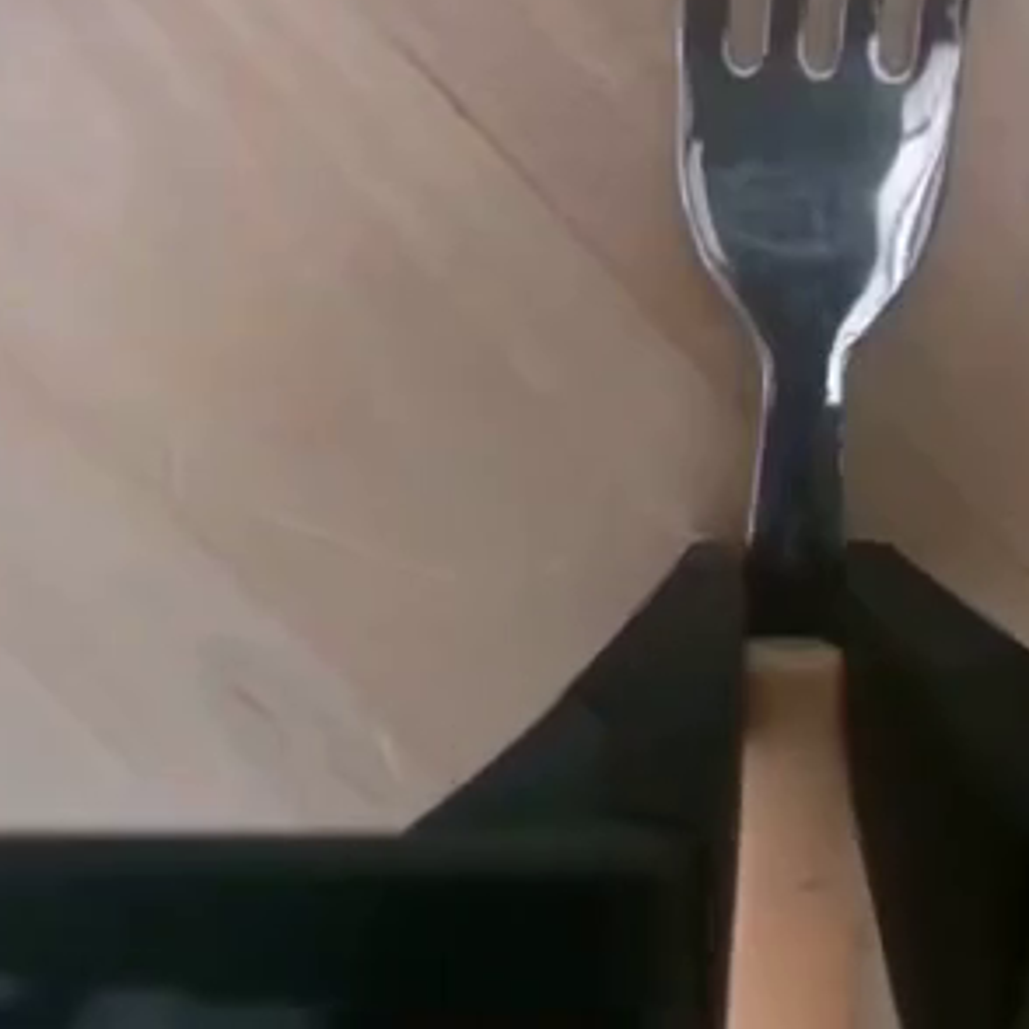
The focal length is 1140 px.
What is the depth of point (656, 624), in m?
0.08
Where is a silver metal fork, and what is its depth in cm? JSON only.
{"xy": [813, 145], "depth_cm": 9.3}
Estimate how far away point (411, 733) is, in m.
0.11
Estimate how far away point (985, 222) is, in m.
0.09
